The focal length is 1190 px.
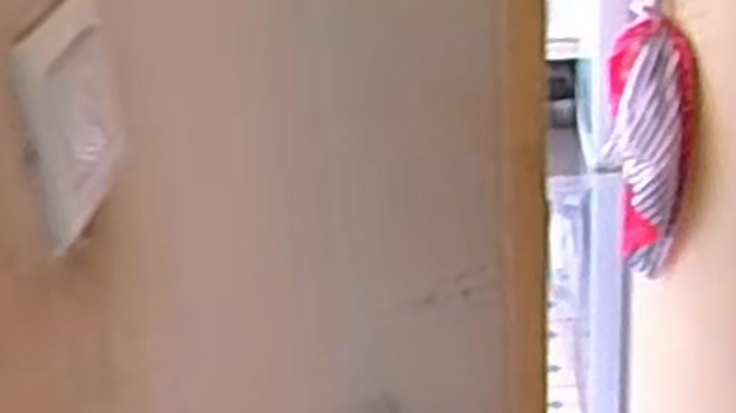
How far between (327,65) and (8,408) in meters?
0.86

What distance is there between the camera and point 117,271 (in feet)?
1.79

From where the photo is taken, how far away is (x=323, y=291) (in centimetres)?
132.3

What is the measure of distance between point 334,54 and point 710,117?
0.97 m

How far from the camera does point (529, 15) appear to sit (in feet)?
4.30

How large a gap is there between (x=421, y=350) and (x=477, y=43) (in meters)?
0.35

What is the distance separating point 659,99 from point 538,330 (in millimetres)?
550

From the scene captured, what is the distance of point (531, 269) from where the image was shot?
1.42 meters

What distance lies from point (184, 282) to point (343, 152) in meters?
0.23

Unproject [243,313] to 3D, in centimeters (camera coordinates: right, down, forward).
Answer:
(-13.8, 12.0, 132.0)

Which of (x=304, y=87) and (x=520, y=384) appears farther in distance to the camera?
(x=520, y=384)

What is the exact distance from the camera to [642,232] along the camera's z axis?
74.90 inches

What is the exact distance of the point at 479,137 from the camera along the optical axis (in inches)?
49.56

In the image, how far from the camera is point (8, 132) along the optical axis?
0.44 meters

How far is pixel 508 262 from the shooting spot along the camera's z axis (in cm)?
137.6

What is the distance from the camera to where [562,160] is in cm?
285.7

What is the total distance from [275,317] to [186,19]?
0.34 m

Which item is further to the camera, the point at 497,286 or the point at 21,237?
the point at 497,286

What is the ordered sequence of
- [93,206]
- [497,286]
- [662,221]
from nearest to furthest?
[93,206], [497,286], [662,221]

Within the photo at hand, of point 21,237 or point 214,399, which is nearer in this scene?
point 21,237

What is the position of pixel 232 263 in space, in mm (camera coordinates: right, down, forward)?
(-149, 63, 1309)

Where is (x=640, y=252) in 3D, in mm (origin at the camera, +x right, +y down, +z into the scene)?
(448, 77, 1967)

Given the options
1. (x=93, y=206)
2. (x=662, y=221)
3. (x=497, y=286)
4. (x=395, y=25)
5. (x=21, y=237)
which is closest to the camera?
(x=21, y=237)
